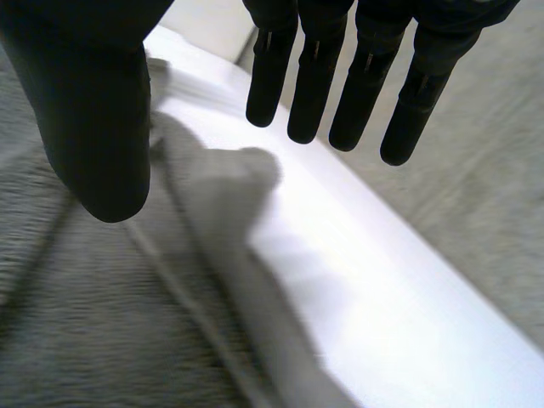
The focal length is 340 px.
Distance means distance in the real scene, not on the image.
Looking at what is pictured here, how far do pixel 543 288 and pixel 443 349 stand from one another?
0.717 ft

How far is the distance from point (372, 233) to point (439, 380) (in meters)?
0.196

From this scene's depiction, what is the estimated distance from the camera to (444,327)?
0.359 meters

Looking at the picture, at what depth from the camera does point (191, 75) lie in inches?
21.51

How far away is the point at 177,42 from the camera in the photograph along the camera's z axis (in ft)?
2.148

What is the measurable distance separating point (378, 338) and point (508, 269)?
29.0 cm

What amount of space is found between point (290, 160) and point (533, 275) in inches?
14.32

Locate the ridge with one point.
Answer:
(222, 188)

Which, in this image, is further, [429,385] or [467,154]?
[467,154]

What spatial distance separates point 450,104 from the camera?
0.514 metres

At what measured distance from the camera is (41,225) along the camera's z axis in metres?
0.206

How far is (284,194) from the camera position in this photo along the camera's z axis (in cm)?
41.1

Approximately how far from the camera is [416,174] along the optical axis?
0.547 metres

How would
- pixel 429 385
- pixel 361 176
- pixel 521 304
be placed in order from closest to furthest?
pixel 429 385
pixel 521 304
pixel 361 176

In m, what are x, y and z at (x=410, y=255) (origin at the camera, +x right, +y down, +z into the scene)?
(0.196, 0.075, 0.460)

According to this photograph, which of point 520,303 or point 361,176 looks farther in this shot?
point 361,176

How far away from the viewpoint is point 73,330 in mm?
168

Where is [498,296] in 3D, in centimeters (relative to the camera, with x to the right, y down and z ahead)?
(32.2, 13.3, 46.5)
